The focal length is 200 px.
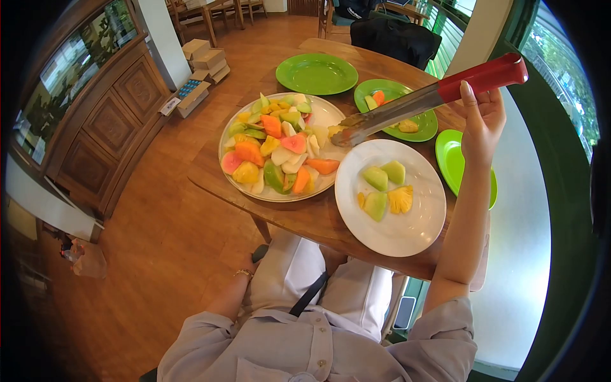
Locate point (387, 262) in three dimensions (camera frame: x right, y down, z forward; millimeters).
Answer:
(131, 118, 283)

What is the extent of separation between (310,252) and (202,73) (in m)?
1.90

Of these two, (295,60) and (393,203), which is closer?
(393,203)

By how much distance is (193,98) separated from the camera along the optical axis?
4.399 ft

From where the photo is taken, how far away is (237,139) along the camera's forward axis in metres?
0.32

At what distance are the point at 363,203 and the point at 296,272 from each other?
0.27 m

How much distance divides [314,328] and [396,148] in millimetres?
361

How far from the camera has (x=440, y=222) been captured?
28.5cm

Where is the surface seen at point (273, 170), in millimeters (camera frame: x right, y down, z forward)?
(-54, -30, 315)

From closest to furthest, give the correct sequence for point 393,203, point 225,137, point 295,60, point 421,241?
point 421,241 → point 393,203 → point 225,137 → point 295,60

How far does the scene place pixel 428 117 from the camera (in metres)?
0.40

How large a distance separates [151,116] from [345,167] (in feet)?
6.09

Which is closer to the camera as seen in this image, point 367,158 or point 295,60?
point 367,158

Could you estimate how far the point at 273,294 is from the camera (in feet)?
1.38

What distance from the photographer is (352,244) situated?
298 mm

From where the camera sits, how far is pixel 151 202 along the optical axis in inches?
44.49

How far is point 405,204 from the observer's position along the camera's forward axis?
31.5cm

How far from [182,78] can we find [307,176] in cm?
212.8

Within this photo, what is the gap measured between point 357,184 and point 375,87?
282 millimetres

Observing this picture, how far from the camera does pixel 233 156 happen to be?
328mm

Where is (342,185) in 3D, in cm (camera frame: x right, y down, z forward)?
(5.8, -0.5, 31.3)

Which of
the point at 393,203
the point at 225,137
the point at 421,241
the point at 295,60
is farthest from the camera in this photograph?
the point at 295,60

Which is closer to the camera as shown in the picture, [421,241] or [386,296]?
[421,241]
